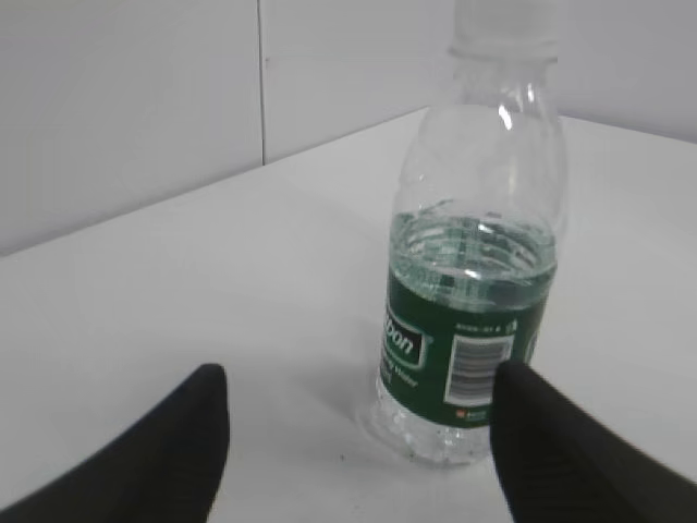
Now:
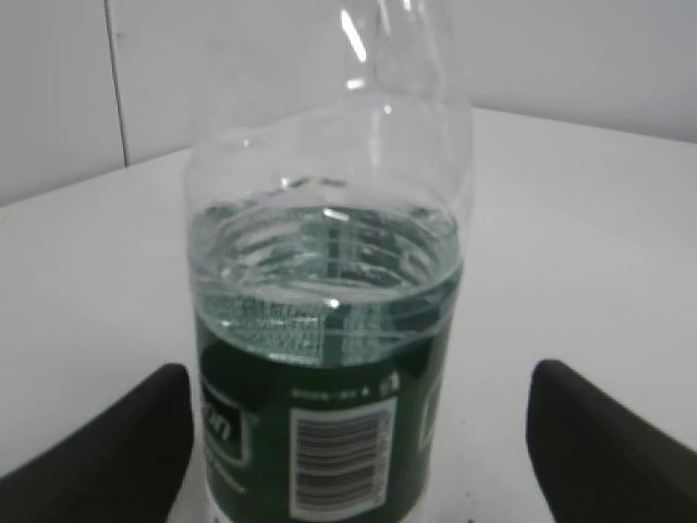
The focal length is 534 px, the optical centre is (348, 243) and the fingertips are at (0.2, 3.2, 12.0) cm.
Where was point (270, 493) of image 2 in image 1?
[433, 385]
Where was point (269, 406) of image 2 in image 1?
[441, 333]
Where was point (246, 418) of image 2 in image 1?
[425, 339]
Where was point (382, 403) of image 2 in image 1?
[506, 337]
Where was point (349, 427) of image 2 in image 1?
[485, 349]
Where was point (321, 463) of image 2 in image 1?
[467, 369]
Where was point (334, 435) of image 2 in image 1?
[477, 353]
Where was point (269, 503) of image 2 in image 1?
[431, 392]
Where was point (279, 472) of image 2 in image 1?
[441, 373]
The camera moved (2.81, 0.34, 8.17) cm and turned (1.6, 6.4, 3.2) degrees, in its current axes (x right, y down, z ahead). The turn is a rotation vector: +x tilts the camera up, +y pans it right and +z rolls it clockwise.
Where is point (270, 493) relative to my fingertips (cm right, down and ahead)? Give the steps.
Same point in image 1: (433, 385)
Lens distortion: small
Without the rotation = (433, 385) rotated by (-1.6, -6.4, -3.2) degrees = (381, 396)
Disparity in x = 381 - 270 = 111 px
Pixels from centre = 381 - 348 = 33 px
Depth = (focal length · move right - pixels from centre · move ahead) / disparity = (534 · 2.81 - 33 · 8.17) / 111 = (1500.54 - 269.61) / 111 = 1230.93 / 111 = 11.1 cm
Right of the camera = (x - centre x) · depth / focal length = (270 - 348) · 11.1 / 534 = -1.6 cm
Down from the camera = (y - centre y) · depth / focal length = (493 - 243) · 11.1 / 534 = 5.2 cm
From the fingertips = (right, down, depth) - fingertips = (-1.6, 5.2, 11.1) - (0.2, 3.2, 12.0) = (-1.8, 2.0, -0.9) cm
Would closing now pinch that exact spot? maybe
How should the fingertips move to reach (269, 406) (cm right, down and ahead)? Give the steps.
Same point in image 1: (441, 333)
Lens distortion: small
Without the rotation = (441, 333) rotated by (-1.6, -6.4, -3.2) degrees = (386, 343)
Disparity in x = 386 - 269 = 117 px
Pixels from centre = 386 - 348 = 38 px
Depth = (focal length · move right - pixels from centre · move ahead) / disparity = (534 · 2.81 - 38 · 8.17) / 117 = (1500.54 - 310.46) / 117 = 1190.08 / 117 = 10.2 cm
Right of the camera = (x - centre x) · depth / focal length = (269 - 348) · 10.2 / 534 = -1.5 cm
Down from the camera = (y - centre y) · depth / focal length = (406 - 243) · 10.2 / 534 = 3.1 cm
From the fingertips = (right, down, depth) - fingertips = (-1.5, 3.1, 10.2) - (0.2, 3.2, 12.0) = (-1.7, -0.1, -1.8) cm
Would closing now pinch that exact spot? yes
